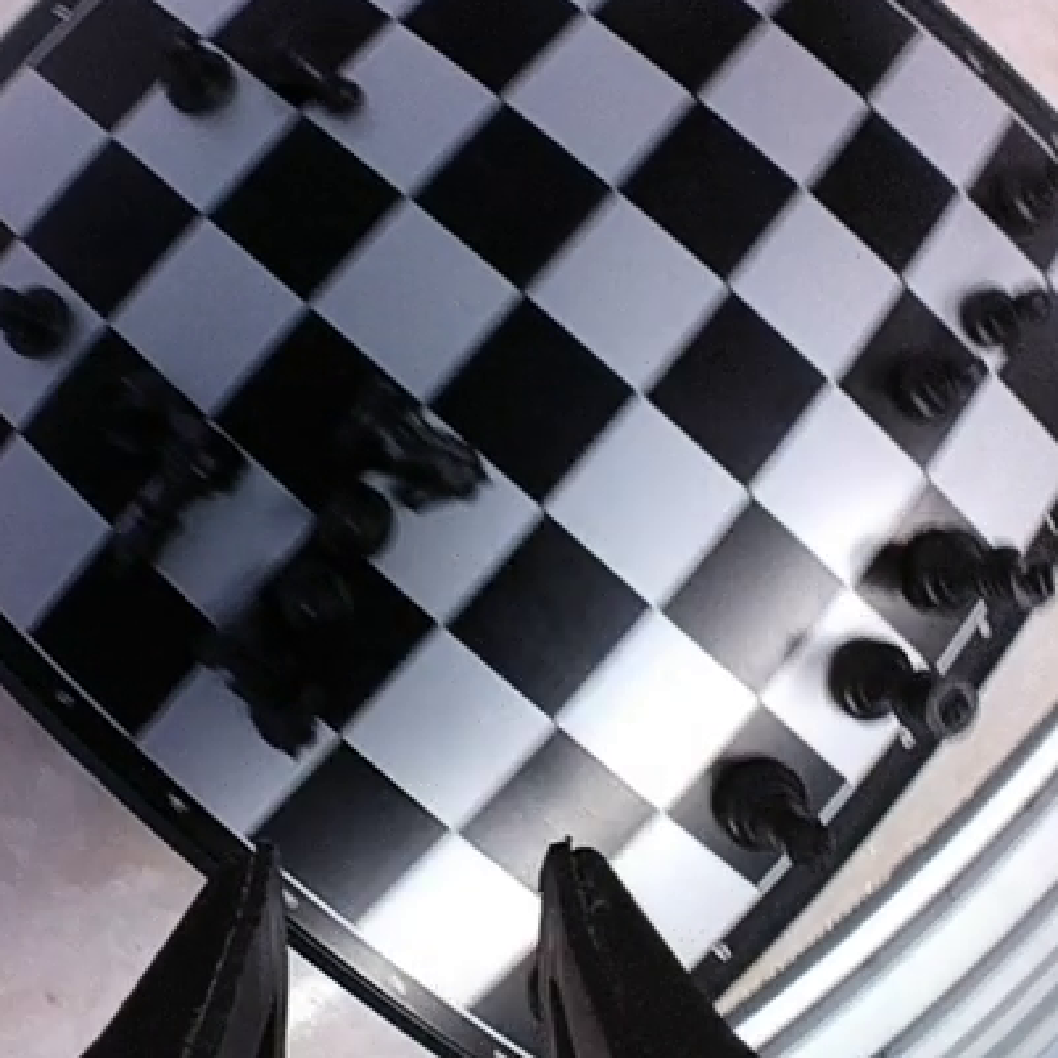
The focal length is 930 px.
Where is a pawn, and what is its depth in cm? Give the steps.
Pixel: (35, 320)
Endpoints: (26, 288), (26, 357)
Apparent size = 357 - 288 = 69 px
Real size ~ 1.5 cm
Distance = focal length * real size / apparent size = 930 * 1.5 / 69 = 20.2 cm
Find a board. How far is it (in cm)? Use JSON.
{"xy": [674, 164], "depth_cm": 19.6}
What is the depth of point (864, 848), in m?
0.195
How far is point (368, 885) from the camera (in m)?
0.184
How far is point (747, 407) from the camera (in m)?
0.190
